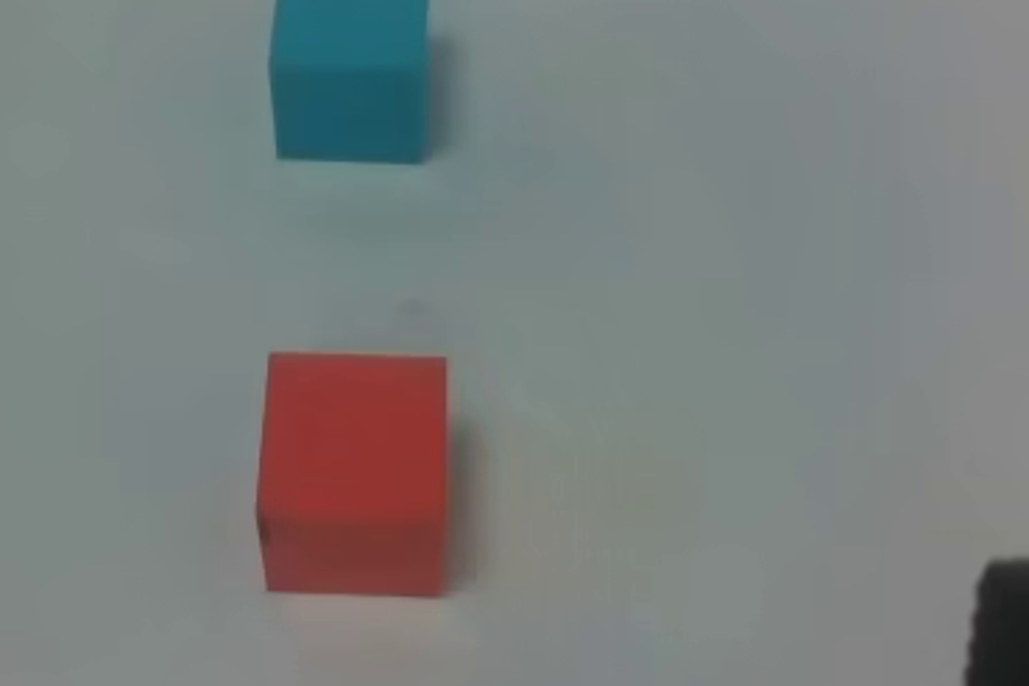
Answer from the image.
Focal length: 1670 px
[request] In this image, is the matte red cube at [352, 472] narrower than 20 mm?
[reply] nope
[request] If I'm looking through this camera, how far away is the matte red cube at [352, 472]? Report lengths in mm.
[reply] 357 mm
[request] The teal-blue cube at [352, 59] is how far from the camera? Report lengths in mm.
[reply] 429 mm
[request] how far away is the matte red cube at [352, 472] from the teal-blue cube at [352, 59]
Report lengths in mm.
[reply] 120 mm
